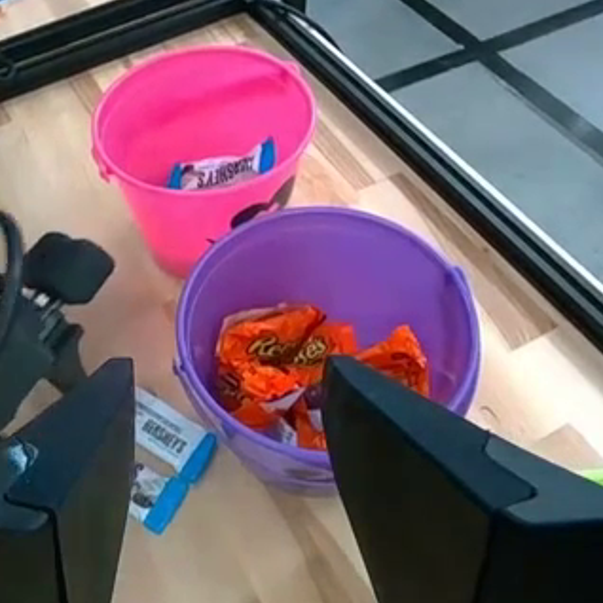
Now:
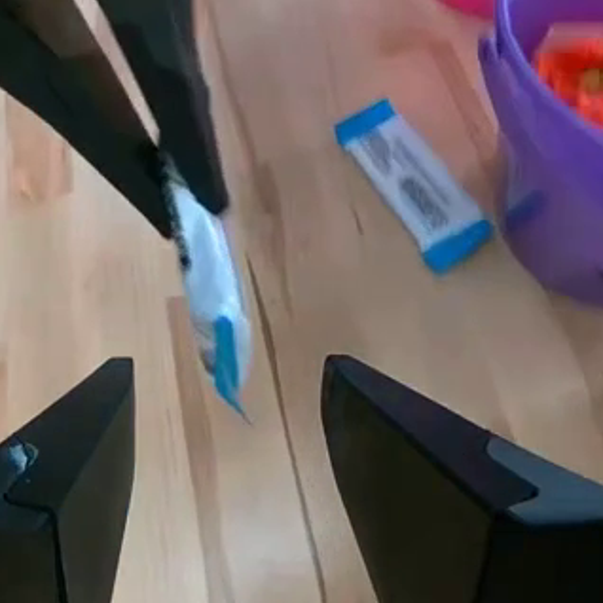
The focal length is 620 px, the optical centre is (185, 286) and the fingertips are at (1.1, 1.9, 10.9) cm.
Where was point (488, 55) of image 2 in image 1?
[176, 369]
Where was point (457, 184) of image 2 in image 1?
[183, 416]
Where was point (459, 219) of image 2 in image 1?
[193, 438]
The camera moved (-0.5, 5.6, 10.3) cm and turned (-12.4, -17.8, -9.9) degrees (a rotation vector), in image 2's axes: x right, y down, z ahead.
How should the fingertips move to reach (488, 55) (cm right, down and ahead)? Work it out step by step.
In image 1: (176, 369)
Lens distortion: small
Without the rotation = (176, 369) rotated by (12.4, 17.8, 9.9) degrees = (370, 249)
Shift in y = 249 - 55 = 194 px
Pixels from centre = 249 - 286 = -37 px
Depth = (focal length × move down - pixels from centre × move ahead) / shift = (620 × 5.6 - (-37) × 10.3) / 194 = (3472 - (-381.1)) / 194 = 3853.1 / 194 = 19.9 cm
Right of the camera = (x - centre x) × depth / focal length = (488 - 185) × 19.9 / 620 = 9.7 cm
Down from the camera = (y - centre y) × depth / focal length = (55 - 286) × 19.9 / 620 = -7.4 cm
Offset = (right, down, depth) - fingertips = (9.7, -7.4, 19.9) - (1.1, 1.9, 10.9) = (8.6, -9.3, 9.0) cm
Would closing now pinch that exact spot? no
